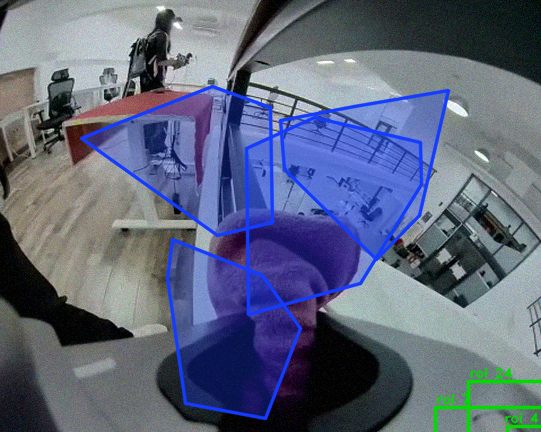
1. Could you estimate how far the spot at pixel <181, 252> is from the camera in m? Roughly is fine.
about 1.0 m
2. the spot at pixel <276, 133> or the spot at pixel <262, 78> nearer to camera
the spot at pixel <276, 133>
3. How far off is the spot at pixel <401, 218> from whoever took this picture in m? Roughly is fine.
about 6.2 m
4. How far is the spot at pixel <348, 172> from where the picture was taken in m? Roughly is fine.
about 4.0 m
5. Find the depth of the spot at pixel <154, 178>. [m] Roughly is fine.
about 1.5 m
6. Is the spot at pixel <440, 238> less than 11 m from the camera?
yes
